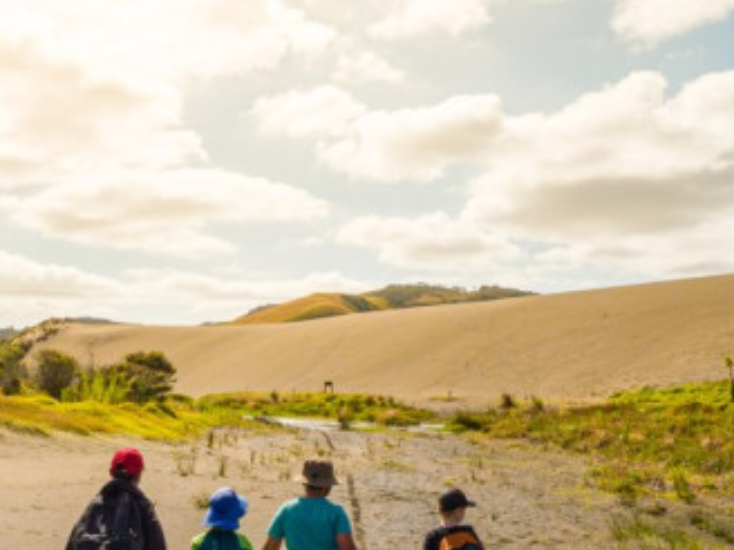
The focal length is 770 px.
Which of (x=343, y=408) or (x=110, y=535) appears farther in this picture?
(x=343, y=408)

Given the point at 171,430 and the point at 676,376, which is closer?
the point at 171,430

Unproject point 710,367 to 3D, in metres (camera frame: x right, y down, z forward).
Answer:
(21.95, 6.07, 50.55)

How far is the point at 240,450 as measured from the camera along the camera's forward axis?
84.5 ft

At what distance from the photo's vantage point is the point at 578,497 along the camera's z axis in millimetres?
17713

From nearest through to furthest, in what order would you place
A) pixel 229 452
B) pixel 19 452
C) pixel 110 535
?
pixel 110 535, pixel 19 452, pixel 229 452

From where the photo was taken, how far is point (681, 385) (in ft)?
155

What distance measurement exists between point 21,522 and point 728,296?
72.1m

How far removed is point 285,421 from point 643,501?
3059cm

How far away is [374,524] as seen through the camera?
14542mm

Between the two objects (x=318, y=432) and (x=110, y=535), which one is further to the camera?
(x=318, y=432)

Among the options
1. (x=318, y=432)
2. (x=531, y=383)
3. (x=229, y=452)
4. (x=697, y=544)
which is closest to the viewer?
(x=697, y=544)

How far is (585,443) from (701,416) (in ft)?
23.0

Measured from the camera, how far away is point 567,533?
13.8m

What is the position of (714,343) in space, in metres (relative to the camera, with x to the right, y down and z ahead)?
(25.08, 5.06, 57.10)

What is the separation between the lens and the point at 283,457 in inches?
952

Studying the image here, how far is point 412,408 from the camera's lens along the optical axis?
50930 mm

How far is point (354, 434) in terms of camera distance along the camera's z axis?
35.5 meters

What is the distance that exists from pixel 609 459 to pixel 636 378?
2990 cm

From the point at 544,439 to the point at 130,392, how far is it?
78.7 ft

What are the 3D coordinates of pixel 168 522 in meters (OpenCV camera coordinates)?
(-3.56, 4.43, 13.46)

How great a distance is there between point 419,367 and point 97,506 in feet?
229

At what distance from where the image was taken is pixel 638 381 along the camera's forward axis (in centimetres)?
5209
